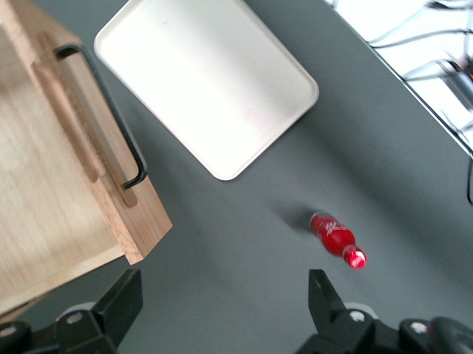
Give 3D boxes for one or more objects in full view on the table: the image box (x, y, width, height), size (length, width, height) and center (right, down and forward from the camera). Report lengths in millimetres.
- red soda bottle: [310, 211, 57, 58], [47, 44, 187], [167, 99, 496] mm

